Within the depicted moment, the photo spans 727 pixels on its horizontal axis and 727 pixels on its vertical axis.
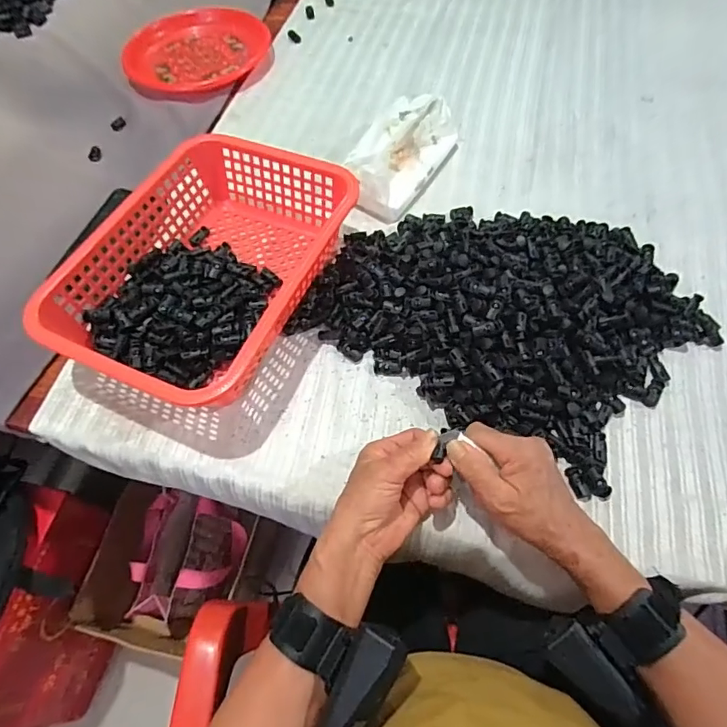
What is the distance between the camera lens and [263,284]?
512 millimetres

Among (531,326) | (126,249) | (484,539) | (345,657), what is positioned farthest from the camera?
(126,249)

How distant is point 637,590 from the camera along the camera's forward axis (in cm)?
33.2

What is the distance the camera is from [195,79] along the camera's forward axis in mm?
721

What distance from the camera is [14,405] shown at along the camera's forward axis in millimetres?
469

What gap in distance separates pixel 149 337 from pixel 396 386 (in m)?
0.244

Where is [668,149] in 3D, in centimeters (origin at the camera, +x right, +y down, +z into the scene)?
(38.6, -27.0, 60.6)

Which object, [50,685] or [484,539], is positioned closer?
[484,539]

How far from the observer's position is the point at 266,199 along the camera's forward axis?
56.1 centimetres

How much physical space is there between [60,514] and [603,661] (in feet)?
2.132

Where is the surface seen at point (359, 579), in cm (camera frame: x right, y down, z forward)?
(-0.3, 16.0, 35.5)

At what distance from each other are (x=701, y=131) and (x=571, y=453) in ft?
1.614

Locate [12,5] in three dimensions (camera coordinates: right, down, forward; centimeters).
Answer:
(-58.6, -59.8, 80.2)

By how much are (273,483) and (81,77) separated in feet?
2.341

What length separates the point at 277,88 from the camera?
0.708 metres

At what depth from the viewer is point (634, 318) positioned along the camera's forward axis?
46.2cm

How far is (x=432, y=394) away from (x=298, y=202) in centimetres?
27.4

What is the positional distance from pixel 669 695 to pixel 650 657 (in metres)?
0.032

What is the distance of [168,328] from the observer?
469 mm

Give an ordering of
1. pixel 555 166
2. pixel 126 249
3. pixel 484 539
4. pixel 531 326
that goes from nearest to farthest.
pixel 484 539 < pixel 531 326 < pixel 126 249 < pixel 555 166

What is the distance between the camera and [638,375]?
45.2 cm

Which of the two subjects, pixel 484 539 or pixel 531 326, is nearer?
pixel 484 539
